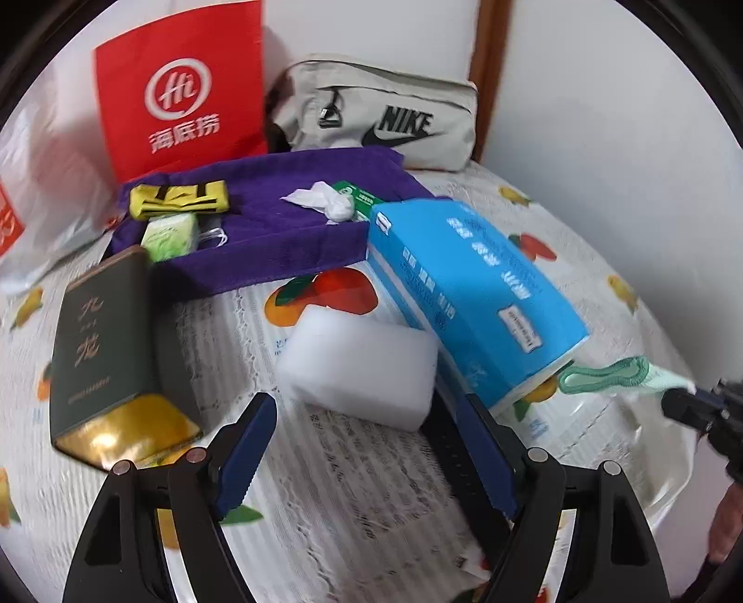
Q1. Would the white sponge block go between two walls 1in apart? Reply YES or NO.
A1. NO

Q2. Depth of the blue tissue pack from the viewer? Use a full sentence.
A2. In camera coordinates, the blue tissue pack has a depth of 5.9in.

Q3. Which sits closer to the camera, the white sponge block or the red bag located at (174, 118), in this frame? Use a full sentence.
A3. Of the white sponge block and the red bag located at (174, 118), nearest the camera position is the white sponge block.

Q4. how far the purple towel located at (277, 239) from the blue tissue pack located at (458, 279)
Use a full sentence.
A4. Taking depth into account, the purple towel located at (277, 239) and the blue tissue pack located at (458, 279) are 5.0in apart.

